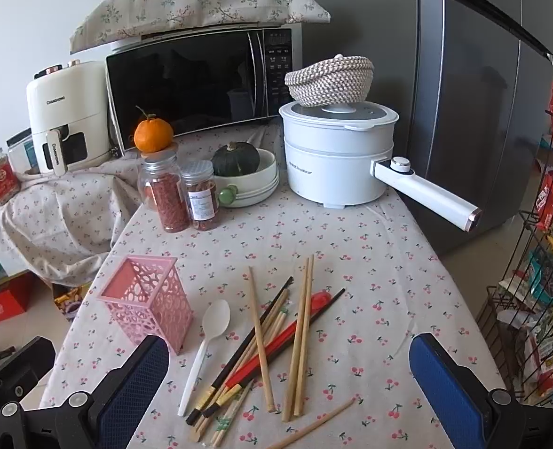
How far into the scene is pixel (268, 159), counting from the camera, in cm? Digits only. 60.6
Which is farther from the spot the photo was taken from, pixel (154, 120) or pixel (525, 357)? pixel (154, 120)
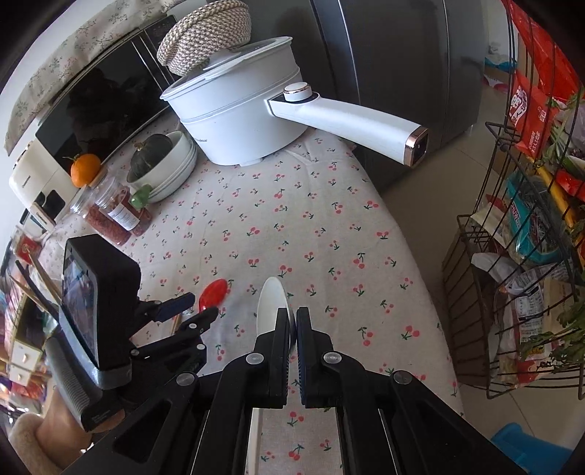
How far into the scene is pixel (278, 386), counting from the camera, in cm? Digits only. 6.9
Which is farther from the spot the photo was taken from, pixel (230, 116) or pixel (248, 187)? pixel (248, 187)
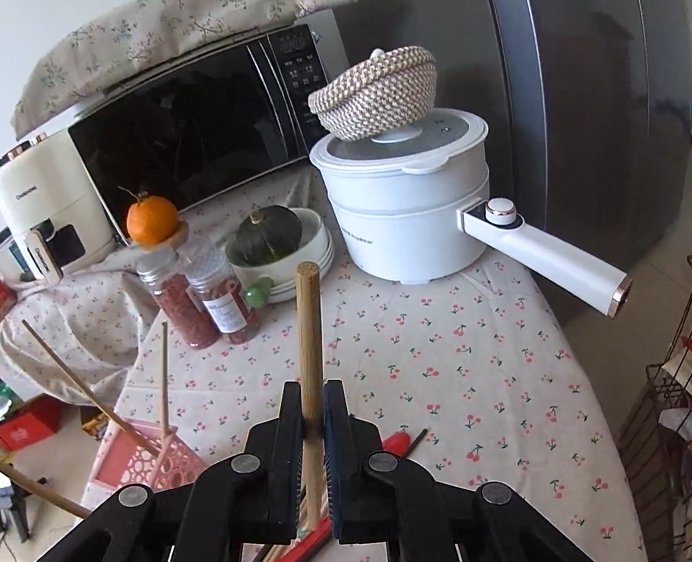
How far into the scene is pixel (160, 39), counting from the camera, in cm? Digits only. 42.1
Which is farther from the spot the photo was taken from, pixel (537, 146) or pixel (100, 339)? pixel (100, 339)
